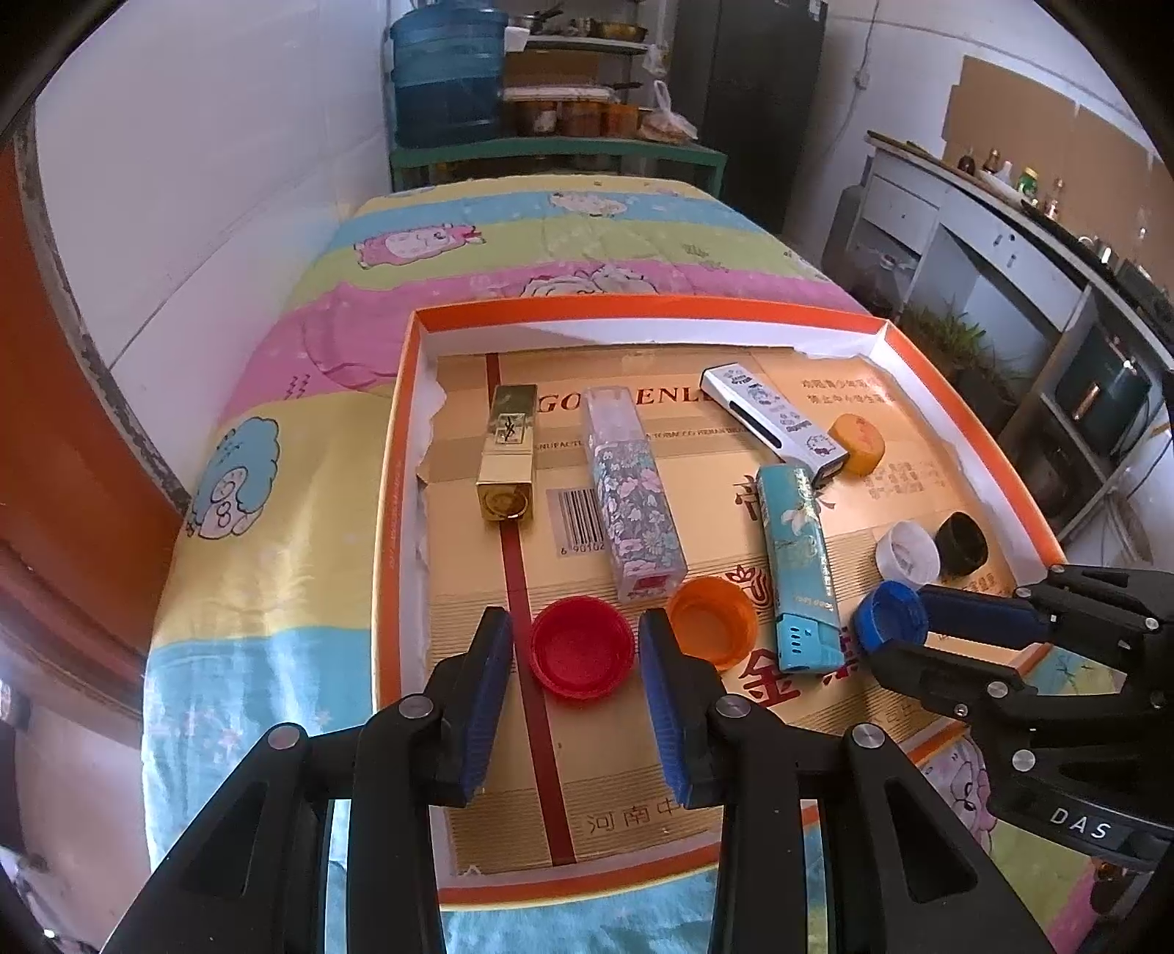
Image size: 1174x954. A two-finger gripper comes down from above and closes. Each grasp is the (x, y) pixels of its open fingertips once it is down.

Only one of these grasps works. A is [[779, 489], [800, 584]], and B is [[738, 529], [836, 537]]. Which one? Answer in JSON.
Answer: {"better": "B", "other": "too_narrow"}

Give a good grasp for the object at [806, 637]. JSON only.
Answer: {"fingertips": [[720, 549], [856, 562]]}

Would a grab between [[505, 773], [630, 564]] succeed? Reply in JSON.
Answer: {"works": false, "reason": "blocked"}

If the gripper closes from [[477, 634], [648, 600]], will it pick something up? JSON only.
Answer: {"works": false, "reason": "blocked"}

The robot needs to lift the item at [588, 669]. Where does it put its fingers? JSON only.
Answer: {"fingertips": [[492, 641], [666, 669]]}

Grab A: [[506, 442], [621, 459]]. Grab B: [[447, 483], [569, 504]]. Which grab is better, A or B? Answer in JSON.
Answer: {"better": "B", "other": "finger_hits_object"}

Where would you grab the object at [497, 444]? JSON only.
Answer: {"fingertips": [[462, 455], [563, 458]]}

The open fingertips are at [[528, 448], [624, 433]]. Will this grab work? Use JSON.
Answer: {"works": false, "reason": "finger_hits_object"}

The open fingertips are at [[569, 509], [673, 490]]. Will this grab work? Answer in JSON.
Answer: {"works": true}

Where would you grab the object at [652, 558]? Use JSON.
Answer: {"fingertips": [[564, 555], [689, 510]]}

